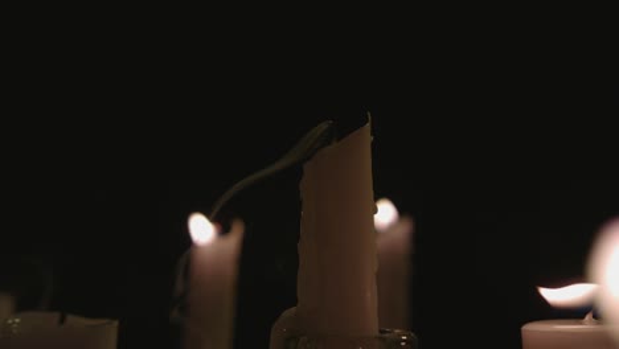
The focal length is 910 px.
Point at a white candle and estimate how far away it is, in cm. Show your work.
Position in the image: (339, 239)
Edge pixels: (333, 335), (347, 136)
Size in the image = √((347 − 333)² + (335 − 136)²) = 199 px
Actual size ≈ 6.2 cm
Distance from the camera = focal length × actual size ÷ size in the image = 910 × 6.2 ÷ 199 = 28.4 cm
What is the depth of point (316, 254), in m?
0.28
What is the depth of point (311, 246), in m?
0.29
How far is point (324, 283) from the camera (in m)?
0.28
